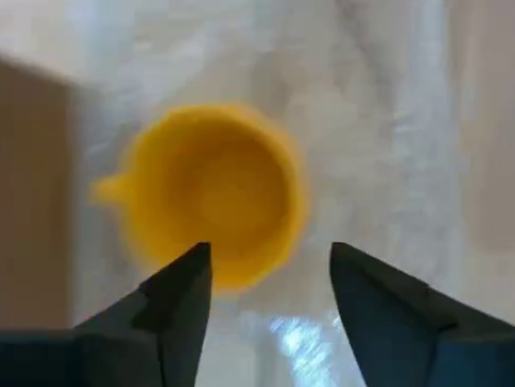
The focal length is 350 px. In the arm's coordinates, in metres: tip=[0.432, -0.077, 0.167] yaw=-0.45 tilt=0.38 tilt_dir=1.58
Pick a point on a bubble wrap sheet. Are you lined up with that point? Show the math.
Bubble wrap sheet: pixel (365, 128)
Spot straight below the gripper: (291, 219)
Offset right in the image ~ 0.055 m
Offset up in the image ~ 0.070 m
Image right, in the arm's axes = (cos(yaw), sin(yaw)) = (cos(-0.45), sin(-0.45)) = (0.900, -0.435)
Image up, in the arm's axes = (-sin(yaw), cos(yaw)) = (0.435, 0.900)
Move = offset right * image right + offset up * image up = 0.055 * (0.900, -0.435) + 0.070 * (0.435, 0.900) = (0.080, 0.039) m
Target = tip + move = (0.432, -0.077) + (0.080, 0.039) = (0.512, -0.038) m
Distance to move = sqrt(0.080**2 + 0.039**2) = 0.089 m
Lined up (within 0.02 m)? 0.089 >= 0.02, so no
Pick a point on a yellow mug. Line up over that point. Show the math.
Yellow mug: pixel (214, 206)
Spot straight below the gripper: (291, 219)
Offset right in the image ~ -0.059 m
Offset up in the image ~ 0.010 m
Image right, in the arm's axes = (cos(yaw), sin(yaw)) = (cos(-0.45), sin(-0.45)) = (0.900, -0.435)
Image up, in the arm's axes = (-sin(yaw), cos(yaw)) = (0.435, 0.900)
Move = offset right * image right + offset up * image up = -0.059 * (0.900, -0.435) + 0.010 * (0.435, 0.900) = (-0.049, 0.035) m
Target = tip + move = (0.432, -0.077) + (-0.049, 0.035) = (0.383, -0.042) m
Distance to move = sqrt((-0.049)**2 + 0.035**2) = 0.060 m
Lined up to begin with (within 0.02 m)? 0.060 >= 0.02, so no
